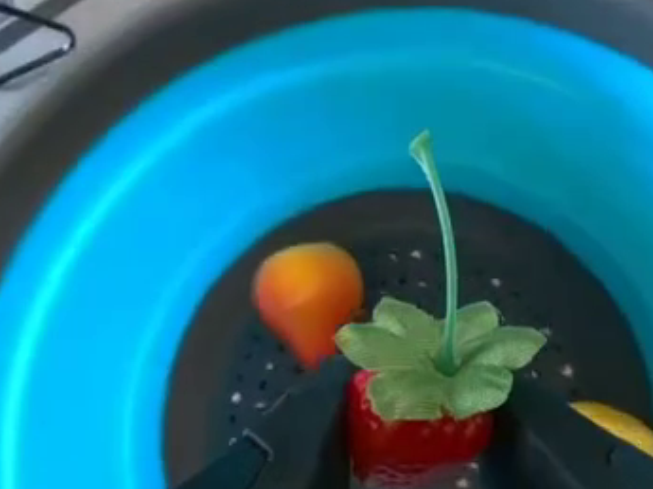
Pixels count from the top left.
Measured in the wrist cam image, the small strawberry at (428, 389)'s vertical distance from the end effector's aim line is 1.2 centimetres up.
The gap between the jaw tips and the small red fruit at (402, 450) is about 2.2 centimetres.
